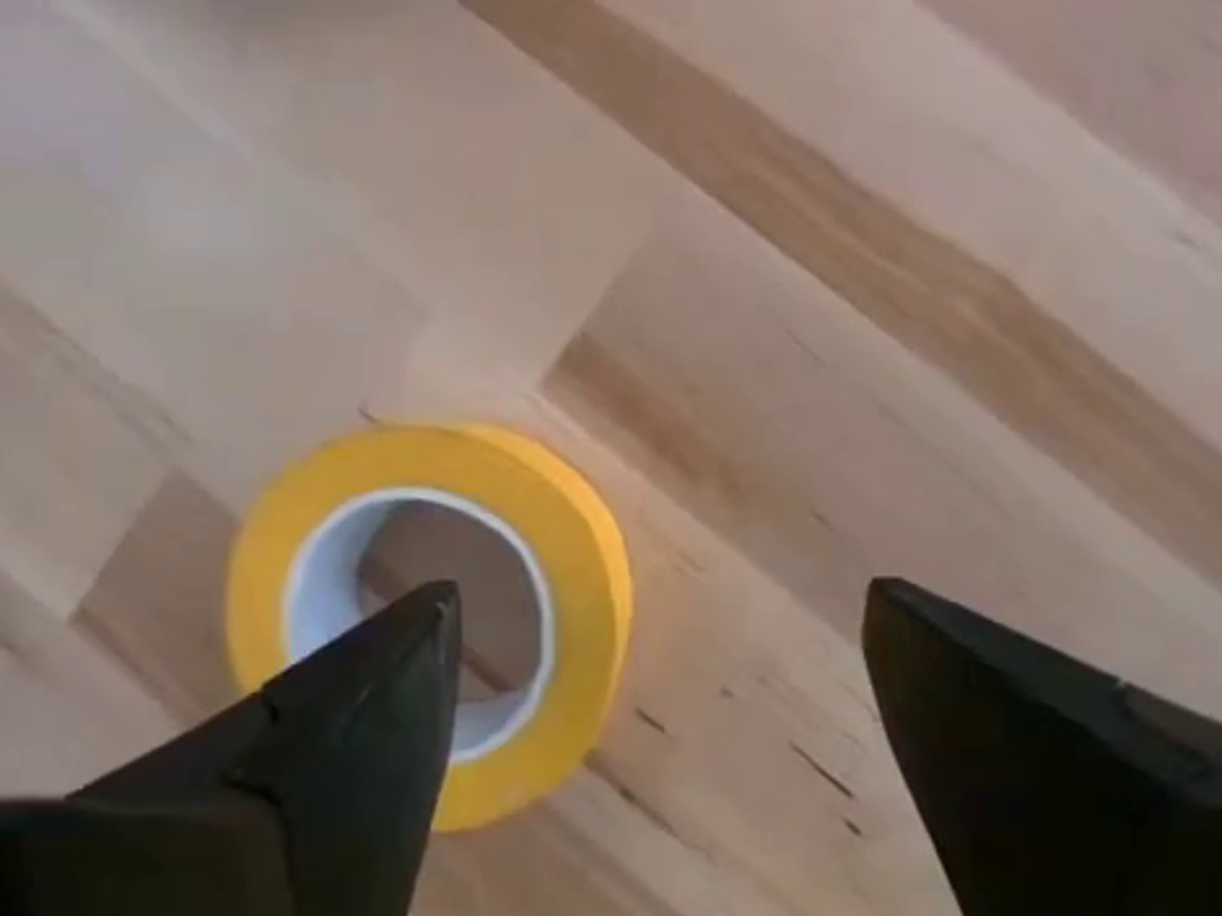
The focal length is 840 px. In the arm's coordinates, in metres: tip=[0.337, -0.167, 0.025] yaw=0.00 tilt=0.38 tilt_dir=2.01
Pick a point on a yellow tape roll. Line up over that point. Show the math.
Yellow tape roll: pixel (587, 603)
Where the gripper would land: (692, 573)
Error right in the picture ≈ -0.014 m
Error up in the picture ≈ -0.001 m
Picture right, in the arm's axes = (cos(yaw), sin(yaw)) = (cos(0.00), sin(0.00)) = (1.000, 0.000)
Picture up, in the arm's axes = (-sin(yaw), cos(yaw)) = (0.000, 1.000)
Move = error right × picture right + error up × picture up = -0.014 × (1.000, 0.000) + (-0.001) × (0.000, 1.000) = (-0.014, -0.001) m
Target = tip + move = (0.337, -0.167) + (-0.014, -0.001) = (0.323, -0.168) m
Length of the move = √((-0.014)² + (-0.001)²) = 0.014 m
Already lined up (within 0.02 m)? 0.014 < 0.02, so yes
